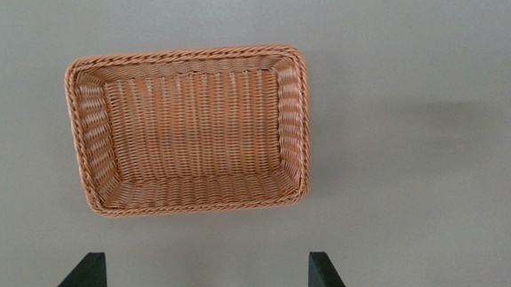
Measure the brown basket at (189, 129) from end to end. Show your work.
True size ≈ 34.4 cm
Edges: (74, 138), (308, 123)
Apparent size = √((308 − 74)² + (138 − 123)²) = 234 px
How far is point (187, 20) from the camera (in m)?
0.523
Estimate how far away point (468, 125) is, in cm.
57.2
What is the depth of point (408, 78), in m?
0.551
